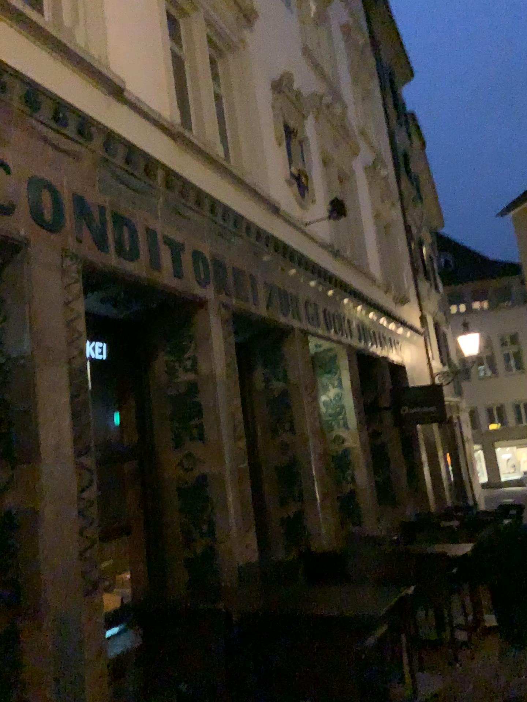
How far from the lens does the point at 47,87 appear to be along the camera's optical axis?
3.44 m

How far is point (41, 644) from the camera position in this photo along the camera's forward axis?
2.71 meters

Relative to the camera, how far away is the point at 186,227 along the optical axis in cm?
457

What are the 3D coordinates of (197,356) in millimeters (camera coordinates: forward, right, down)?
(4574, -508, 103)

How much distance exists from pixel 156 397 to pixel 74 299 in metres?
1.49

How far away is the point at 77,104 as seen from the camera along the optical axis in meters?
3.66

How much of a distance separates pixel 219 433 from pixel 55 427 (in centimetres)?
174

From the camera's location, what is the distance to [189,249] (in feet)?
14.9

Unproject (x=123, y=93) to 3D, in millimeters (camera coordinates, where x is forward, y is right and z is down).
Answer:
(4094, -977, -1763)

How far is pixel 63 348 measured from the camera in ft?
10.4

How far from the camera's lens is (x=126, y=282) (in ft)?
12.8

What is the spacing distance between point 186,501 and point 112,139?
268 cm

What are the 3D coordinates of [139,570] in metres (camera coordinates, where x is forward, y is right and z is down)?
(4.60, -0.97, 1.80)

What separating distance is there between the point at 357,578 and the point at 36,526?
246 cm

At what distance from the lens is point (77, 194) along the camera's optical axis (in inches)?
139

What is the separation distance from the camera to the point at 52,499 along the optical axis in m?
2.93
